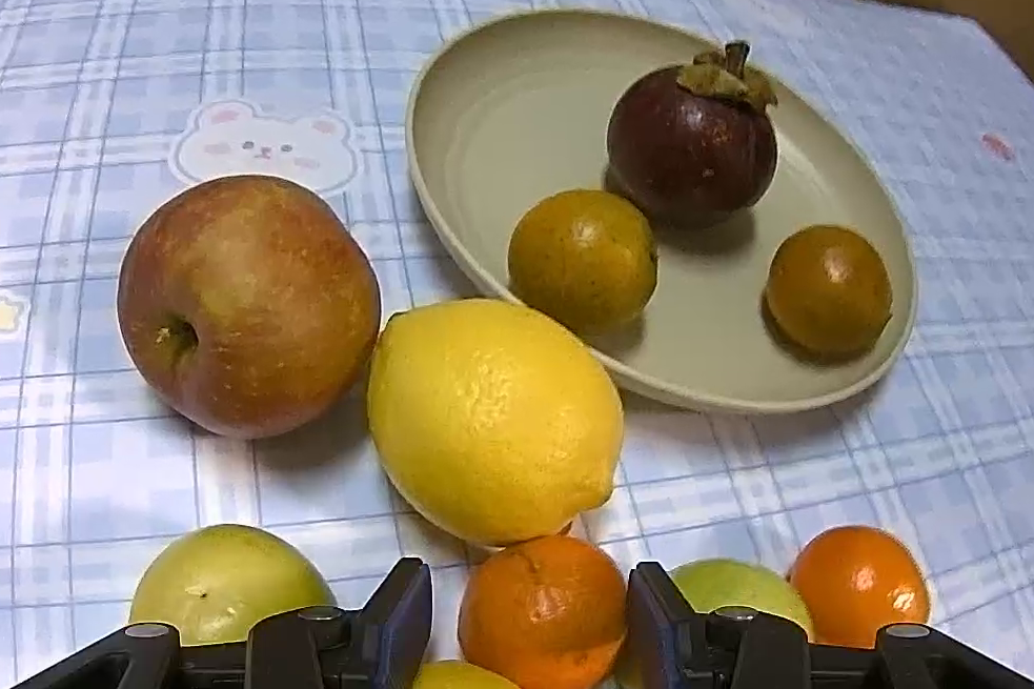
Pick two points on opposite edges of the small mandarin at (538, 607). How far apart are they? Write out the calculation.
Actual size ≈ 3.6 cm
Edge pixels: (473, 570), (617, 653)
Size in pixels = √((617 − 473)² + (653 − 570)²) = 166 px
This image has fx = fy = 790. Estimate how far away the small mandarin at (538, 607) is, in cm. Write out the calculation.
Depth = focal length × actual size / size in pixels = 790 × 3.6 / 166 = 17.1 cm
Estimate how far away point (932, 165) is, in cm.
37.1
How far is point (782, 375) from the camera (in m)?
0.253
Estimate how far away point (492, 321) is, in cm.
17.4
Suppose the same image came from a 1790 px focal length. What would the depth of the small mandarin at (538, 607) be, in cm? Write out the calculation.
Depth = focal length × actual size / size in pixels = 1790 × 3.6 / 166 = 38.8 cm
